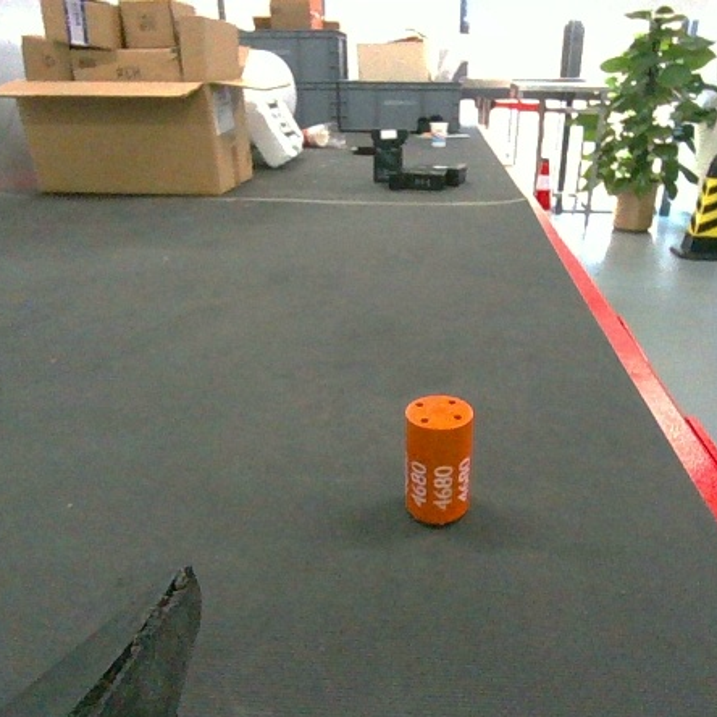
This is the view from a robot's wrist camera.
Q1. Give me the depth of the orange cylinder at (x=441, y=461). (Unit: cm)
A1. About 41.5 cm from the camera.

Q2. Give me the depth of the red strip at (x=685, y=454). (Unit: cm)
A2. About 52.7 cm from the camera.

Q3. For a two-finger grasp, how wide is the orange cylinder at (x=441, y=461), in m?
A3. I'd put it at 0.043 m.

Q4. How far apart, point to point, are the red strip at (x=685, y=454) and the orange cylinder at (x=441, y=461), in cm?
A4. ~23.5 cm

